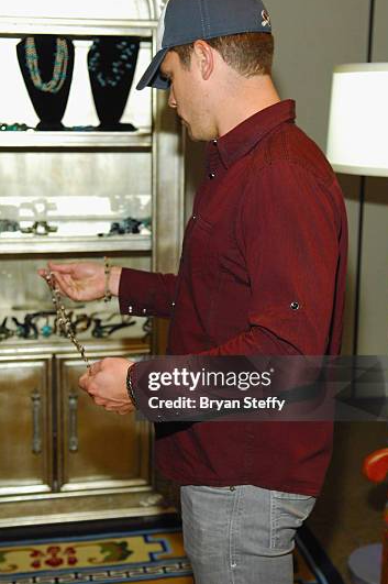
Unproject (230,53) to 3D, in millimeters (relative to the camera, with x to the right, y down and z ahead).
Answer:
(72, -473, 1650)

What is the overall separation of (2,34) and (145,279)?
4.43 feet

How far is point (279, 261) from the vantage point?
4.86ft

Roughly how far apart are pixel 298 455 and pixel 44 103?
1812 mm

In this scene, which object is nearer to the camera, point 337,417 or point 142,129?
point 337,417

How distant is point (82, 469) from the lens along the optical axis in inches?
127

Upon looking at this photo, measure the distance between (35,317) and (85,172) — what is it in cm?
59

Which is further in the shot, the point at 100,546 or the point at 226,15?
the point at 100,546

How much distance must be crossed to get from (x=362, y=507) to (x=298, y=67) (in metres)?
1.85

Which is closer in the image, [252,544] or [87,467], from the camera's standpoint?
[252,544]

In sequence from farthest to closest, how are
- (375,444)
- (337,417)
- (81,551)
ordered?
(375,444) → (81,551) → (337,417)

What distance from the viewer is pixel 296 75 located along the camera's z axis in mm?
3609

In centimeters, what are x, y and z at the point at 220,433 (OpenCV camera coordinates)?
(5, 29, 172)

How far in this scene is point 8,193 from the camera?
3.19m

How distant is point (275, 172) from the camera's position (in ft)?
5.03

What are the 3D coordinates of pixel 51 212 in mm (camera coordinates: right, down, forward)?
(-553, -306, 3223)

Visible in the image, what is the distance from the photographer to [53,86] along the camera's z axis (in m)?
2.98

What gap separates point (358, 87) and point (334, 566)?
1.60 meters

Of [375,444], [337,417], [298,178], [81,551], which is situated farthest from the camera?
[375,444]

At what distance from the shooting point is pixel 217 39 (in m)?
1.65

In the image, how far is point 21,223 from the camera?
318 centimetres

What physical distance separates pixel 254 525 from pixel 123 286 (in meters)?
0.74

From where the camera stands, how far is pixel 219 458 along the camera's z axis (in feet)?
5.63
